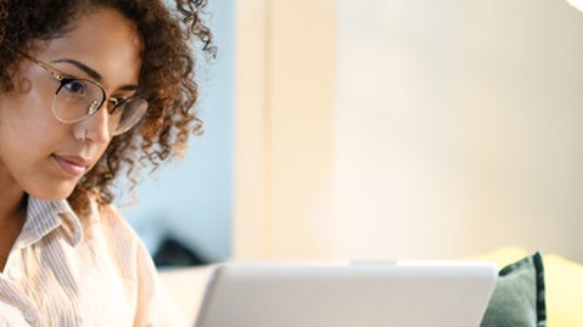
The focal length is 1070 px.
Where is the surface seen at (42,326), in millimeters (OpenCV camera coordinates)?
(-271, 177, 1143)

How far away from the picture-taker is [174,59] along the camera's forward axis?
1.37 m

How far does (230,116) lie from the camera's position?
4468mm

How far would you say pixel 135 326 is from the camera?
4.39 feet

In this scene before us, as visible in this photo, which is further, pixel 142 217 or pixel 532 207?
pixel 142 217

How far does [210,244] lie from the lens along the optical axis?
438 cm

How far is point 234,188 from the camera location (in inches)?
91.6

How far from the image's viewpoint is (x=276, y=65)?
7.44 ft

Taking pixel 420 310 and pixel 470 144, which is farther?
pixel 470 144

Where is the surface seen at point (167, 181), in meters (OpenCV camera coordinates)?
(-0.50, 0.07, 4.25)

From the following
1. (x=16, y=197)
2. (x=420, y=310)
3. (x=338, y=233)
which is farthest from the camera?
(x=338, y=233)

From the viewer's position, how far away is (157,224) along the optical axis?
4261 mm

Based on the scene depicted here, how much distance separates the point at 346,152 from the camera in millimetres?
2210

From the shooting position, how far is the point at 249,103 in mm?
2294

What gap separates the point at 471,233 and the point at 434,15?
19.7 inches

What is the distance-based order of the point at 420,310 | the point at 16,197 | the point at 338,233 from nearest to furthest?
the point at 420,310 → the point at 16,197 → the point at 338,233

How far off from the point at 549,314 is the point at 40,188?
2.41 feet

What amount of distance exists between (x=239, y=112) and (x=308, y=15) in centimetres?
26

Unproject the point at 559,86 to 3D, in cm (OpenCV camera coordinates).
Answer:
(64, -18, 263)

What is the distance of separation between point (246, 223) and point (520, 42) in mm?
792

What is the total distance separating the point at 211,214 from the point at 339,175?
88.4 inches

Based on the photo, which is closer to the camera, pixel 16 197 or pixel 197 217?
pixel 16 197

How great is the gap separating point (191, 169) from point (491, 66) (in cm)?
203
